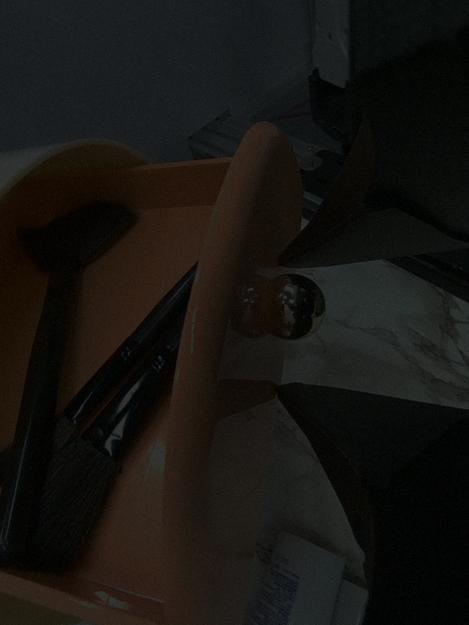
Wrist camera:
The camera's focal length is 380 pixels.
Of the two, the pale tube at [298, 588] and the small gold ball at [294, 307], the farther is the pale tube.
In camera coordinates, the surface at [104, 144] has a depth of one hundred eighty-one millimetres.
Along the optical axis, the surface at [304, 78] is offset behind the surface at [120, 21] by one hundred ninety-four millimetres.
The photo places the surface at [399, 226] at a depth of seventy-five millimetres.
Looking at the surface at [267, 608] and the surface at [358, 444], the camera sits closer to the surface at [358, 444].
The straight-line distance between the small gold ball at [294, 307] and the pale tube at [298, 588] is one hundred ninety-one millimetres.
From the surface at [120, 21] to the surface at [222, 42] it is one hundred sixty-three millimetres.
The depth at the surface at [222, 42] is five hundred fifty-six millimetres.
